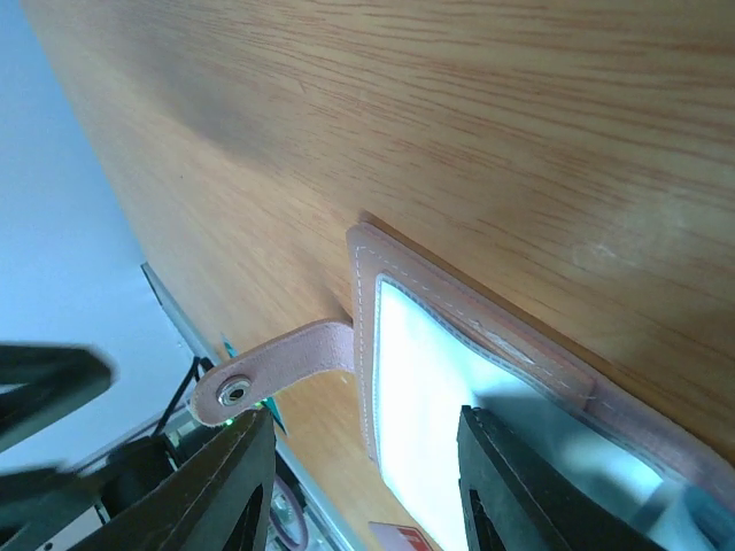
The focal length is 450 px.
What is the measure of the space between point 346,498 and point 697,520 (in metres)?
0.245

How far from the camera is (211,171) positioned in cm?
17.5

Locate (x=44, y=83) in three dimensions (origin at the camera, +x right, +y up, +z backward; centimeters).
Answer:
(-34.8, 20.6, -48.6)

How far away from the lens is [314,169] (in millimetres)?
108

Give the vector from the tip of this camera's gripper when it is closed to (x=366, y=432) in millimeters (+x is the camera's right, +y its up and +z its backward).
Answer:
(0, -21, -61)

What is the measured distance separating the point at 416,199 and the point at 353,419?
0.408 ft

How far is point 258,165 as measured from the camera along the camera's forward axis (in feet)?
0.439

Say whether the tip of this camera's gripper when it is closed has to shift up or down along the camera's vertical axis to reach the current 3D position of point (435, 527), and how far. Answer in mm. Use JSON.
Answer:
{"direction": "down", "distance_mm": 50}

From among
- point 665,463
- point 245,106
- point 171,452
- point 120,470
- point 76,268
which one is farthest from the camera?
point 76,268

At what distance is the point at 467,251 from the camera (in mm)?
78

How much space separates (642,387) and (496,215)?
0.031 metres

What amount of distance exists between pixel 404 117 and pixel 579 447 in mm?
61

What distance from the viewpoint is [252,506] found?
8.5 cm

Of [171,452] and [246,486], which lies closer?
[246,486]

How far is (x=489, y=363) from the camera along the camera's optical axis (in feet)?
0.270

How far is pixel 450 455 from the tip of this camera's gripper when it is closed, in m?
0.030

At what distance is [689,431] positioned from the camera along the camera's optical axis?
59 mm

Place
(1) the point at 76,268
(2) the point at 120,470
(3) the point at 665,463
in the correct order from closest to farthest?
(3) the point at 665,463
(2) the point at 120,470
(1) the point at 76,268

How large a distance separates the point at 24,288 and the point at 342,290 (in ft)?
2.026

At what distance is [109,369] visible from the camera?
131 millimetres

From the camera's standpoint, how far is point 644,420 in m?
0.062

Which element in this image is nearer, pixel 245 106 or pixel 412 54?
pixel 412 54

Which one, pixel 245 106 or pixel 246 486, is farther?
pixel 245 106

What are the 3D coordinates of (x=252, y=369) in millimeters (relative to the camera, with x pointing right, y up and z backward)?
(-31, -26, -123)

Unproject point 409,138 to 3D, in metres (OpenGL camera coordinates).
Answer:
(0.008, 0.023, -0.076)

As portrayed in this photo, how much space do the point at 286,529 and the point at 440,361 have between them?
1.362 ft

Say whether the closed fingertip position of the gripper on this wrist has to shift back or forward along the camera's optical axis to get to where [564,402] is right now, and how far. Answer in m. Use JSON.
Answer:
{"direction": "back", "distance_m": 0.024}
